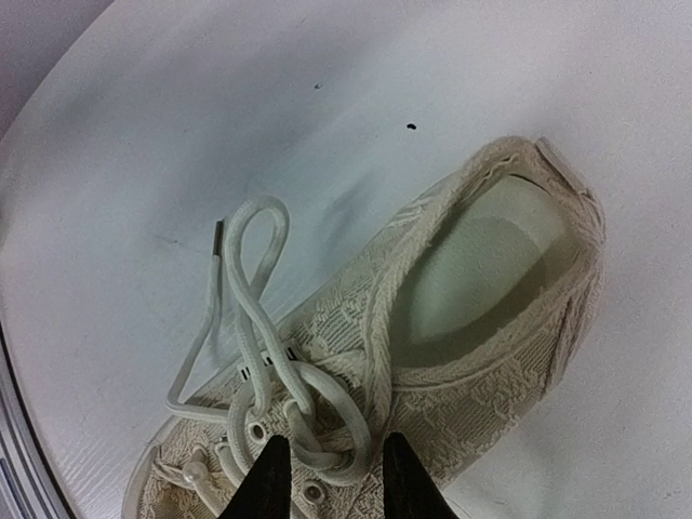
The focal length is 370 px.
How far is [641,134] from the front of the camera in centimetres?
14.0

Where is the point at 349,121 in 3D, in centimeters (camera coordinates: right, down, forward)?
(0.6, -7.1, 18.3)

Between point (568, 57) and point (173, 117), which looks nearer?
point (568, 57)

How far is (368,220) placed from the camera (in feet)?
0.556

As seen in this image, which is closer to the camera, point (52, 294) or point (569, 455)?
point (569, 455)

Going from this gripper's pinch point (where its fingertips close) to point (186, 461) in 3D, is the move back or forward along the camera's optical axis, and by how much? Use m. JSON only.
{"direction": "forward", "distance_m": 0.025}

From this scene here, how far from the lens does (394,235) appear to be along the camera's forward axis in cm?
10.5

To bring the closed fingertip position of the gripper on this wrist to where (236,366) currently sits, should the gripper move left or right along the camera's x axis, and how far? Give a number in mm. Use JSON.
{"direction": "left", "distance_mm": 36}

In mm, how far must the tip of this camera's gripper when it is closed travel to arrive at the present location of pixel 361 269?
50

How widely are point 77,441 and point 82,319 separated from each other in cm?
8.7

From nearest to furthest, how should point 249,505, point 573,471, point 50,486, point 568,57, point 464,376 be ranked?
point 249,505, point 464,376, point 573,471, point 568,57, point 50,486

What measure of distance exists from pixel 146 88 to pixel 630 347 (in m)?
0.341

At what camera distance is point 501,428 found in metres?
0.087

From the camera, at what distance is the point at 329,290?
0.359 feet

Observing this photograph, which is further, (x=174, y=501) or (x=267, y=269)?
(x=267, y=269)

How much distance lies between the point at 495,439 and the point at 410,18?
21.8 cm

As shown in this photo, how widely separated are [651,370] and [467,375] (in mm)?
115

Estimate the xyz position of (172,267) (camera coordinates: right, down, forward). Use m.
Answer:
(-0.092, 0.004, 0.194)

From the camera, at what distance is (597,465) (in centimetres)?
11.9

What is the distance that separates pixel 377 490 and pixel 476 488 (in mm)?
71

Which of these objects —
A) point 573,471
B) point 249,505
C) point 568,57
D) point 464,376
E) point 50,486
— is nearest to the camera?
point 249,505

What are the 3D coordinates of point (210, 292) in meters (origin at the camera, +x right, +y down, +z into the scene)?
(-0.066, 0.017, 0.184)

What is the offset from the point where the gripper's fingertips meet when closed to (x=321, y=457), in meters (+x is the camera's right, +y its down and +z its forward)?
(-0.007, 0.004, 0.000)

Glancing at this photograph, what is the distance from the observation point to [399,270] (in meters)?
0.091

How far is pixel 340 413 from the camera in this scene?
0.095 metres

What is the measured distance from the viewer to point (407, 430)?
91mm

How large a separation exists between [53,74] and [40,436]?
15.00 inches
